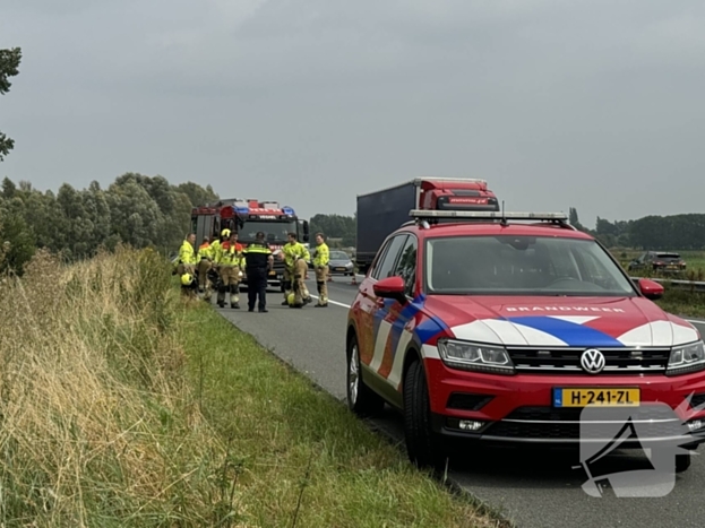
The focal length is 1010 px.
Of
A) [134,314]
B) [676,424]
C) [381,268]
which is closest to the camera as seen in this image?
[676,424]

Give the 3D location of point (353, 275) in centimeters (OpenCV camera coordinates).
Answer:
(5, 48, 4341)

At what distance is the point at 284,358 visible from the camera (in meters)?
12.9

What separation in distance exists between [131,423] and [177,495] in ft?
4.51

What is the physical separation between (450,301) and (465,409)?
103 centimetres

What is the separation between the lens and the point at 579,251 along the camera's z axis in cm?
765

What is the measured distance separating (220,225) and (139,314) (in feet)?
71.2

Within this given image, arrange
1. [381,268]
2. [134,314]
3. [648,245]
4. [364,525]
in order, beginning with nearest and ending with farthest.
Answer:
[364,525]
[381,268]
[134,314]
[648,245]

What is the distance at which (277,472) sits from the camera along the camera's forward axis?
6.03 metres

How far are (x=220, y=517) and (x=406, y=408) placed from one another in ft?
7.01

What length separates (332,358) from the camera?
13.2 meters

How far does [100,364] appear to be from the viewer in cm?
732

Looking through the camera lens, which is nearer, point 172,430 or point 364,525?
point 364,525

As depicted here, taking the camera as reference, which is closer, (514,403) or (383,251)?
(514,403)

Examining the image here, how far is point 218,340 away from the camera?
46.7ft

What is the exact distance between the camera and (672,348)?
599 cm

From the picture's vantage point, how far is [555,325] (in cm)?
603

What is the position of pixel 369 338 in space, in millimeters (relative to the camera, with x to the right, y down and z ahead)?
(136, 599, 8132)

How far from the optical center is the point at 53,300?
8247mm

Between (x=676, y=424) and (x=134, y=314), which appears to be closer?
(x=676, y=424)

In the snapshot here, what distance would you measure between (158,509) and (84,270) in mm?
12675

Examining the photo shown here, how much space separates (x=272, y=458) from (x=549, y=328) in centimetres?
195

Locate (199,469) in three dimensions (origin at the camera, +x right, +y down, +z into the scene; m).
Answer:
(-0.72, 0.97, 4.79)
